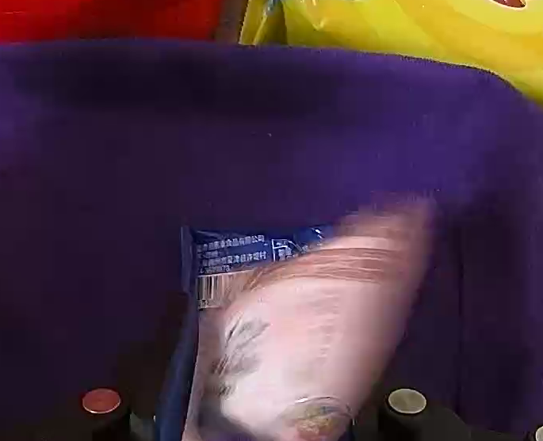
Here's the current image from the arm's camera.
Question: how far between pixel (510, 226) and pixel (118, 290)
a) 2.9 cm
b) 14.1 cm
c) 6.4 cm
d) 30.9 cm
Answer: b)

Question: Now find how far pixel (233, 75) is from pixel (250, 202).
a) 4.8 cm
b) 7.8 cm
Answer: a)

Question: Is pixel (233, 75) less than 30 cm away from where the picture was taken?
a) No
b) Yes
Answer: b)

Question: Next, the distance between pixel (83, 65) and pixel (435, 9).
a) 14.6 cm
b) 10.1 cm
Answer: a)

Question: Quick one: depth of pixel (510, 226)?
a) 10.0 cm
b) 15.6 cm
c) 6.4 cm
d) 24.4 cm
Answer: b)

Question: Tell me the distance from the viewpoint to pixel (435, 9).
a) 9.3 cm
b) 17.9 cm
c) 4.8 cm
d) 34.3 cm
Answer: b)

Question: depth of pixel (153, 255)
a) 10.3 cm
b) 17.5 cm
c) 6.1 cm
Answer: b)

